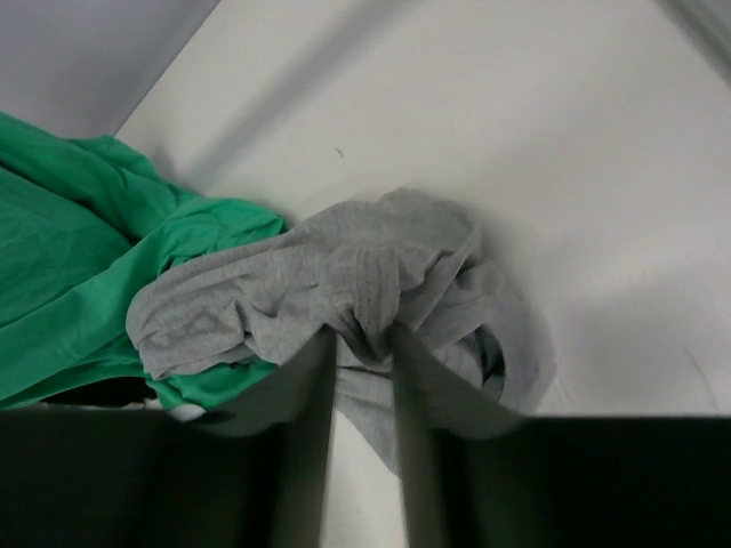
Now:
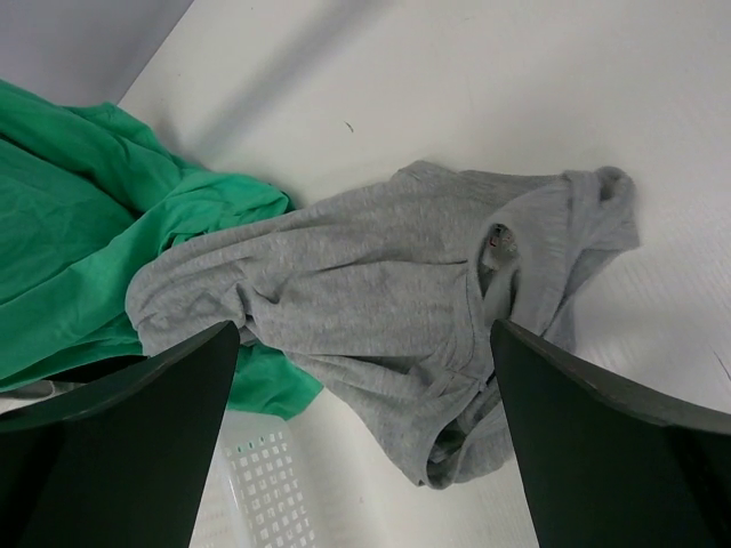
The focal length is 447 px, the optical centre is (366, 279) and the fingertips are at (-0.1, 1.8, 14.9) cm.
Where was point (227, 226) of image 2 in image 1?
[225, 247]
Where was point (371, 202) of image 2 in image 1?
[360, 221]
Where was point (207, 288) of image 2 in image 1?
[206, 305]
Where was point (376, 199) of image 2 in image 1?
[365, 218]
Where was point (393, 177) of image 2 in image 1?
[379, 199]
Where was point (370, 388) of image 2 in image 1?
[366, 397]
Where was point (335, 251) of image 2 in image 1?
[328, 266]
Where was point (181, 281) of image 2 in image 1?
[181, 299]
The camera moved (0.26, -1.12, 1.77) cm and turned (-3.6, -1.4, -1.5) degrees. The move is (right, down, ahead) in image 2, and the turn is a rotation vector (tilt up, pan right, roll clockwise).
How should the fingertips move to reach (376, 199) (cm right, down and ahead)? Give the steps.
Same point in image 1: (365, 218)
Lens distortion: small, but the parallax is too slight for a reliable depth
Estimated depth ≈ 32.0 cm
Right of the camera = (x − centre x) × depth ÷ focal length = (376 − 366) × 32.0 ÷ 447 = 0.7 cm
Down from the camera = (y − centre y) × depth ÷ focal length = (199 − 279) × 32.0 ÷ 447 = -5.7 cm
Offset = (right, down, depth) − fingertips = (0.7, -5.7, 32.0) − (-0.1, 1.8, 14.9) = (0.8, -7.5, 17.1) cm
Would closing now pinch that exact spot? no
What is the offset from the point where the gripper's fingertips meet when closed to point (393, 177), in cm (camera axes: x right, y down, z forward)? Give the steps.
Same point in image 1: (379, 199)
Lens distortion: small
Without the rotation = (379, 199) rotated by (3.6, 1.4, 1.5) degrees = (393, 170)
Parallax in y = 170 − 177 = -7 px, too small to triangulate
Estimated depth ≈ 32.5 cm
Right of the camera = (x − centre x) × depth ÷ focal length = (393 − 366) × 32.5 ÷ 447 = 2.0 cm
Down from the camera = (y − centre y) × depth ÷ focal length = (177 − 279) × 32.5 ÷ 447 = -7.4 cm
Offset = (right, down, depth) − fingertips = (2.0, -7.4, 32.5) − (-0.1, 1.8, 14.9) = (2.1, -9.2, 17.6) cm
Would closing now pinch that exact spot? no
